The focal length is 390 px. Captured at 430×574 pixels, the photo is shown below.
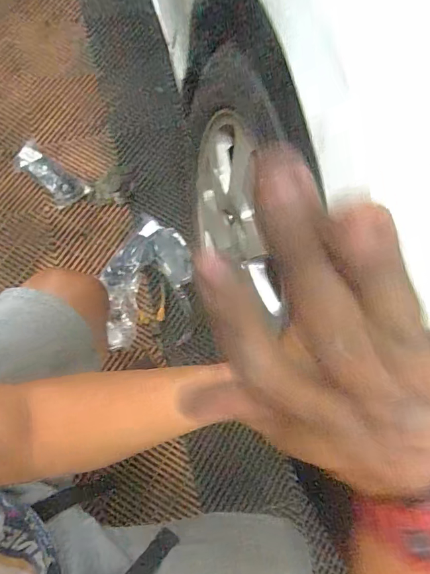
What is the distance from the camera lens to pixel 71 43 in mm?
1169

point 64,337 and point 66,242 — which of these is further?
point 66,242

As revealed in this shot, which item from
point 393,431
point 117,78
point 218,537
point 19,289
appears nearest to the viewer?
point 393,431

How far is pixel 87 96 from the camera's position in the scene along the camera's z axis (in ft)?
3.687

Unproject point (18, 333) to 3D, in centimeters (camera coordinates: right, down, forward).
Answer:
(-25.7, 6.5, 48.9)

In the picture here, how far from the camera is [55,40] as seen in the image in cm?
117.3

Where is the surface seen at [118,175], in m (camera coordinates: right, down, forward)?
(-0.246, -0.267, 1.015)

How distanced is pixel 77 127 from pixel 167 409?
0.992 metres

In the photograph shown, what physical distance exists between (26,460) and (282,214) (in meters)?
0.306

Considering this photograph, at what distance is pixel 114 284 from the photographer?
898 mm

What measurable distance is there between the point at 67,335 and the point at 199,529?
0.319 m

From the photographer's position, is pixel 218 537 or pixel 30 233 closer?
pixel 218 537

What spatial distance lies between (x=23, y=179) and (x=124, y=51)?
1.453 feet

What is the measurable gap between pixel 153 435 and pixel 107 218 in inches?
29.12

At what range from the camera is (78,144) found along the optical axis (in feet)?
3.598

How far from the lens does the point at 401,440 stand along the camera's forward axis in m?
0.162

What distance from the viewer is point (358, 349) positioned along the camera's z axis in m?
0.127

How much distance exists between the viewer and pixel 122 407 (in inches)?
12.90

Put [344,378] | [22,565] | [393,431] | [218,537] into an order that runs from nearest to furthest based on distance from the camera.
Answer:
[344,378] → [393,431] → [22,565] → [218,537]

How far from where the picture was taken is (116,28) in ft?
3.635

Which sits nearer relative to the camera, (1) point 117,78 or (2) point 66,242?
(2) point 66,242

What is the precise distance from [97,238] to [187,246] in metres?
0.225

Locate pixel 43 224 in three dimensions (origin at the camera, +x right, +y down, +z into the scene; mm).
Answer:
(-425, -144, 961)
